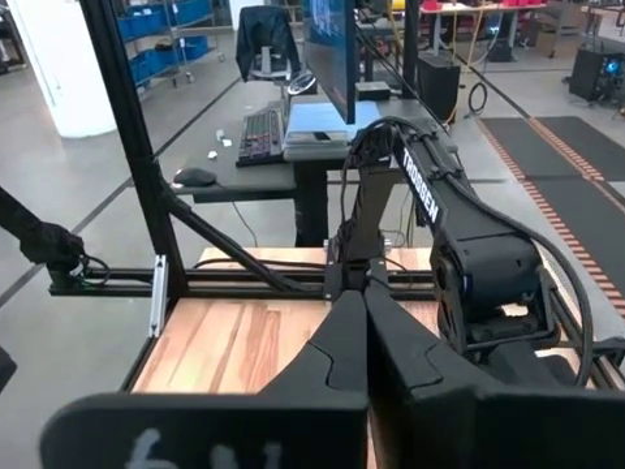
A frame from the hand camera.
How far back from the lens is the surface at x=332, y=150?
1.14 m

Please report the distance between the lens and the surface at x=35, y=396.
1.80 m

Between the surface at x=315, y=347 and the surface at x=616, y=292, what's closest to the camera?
The surface at x=315, y=347

